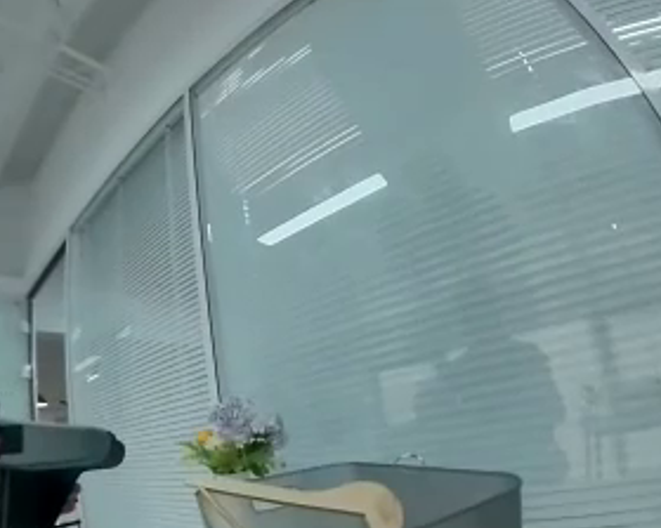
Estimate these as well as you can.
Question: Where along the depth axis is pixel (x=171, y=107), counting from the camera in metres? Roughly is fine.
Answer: 1.4 meters

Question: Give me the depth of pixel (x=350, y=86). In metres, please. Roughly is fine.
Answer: 0.9 meters

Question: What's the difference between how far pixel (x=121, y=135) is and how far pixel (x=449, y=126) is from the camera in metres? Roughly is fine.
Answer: 0.9 meters

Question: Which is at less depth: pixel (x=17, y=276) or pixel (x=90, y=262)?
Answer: pixel (x=90, y=262)

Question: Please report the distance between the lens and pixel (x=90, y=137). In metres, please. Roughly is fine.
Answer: 1.9 meters

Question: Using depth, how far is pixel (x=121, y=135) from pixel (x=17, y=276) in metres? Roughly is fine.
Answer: 1.6 meters

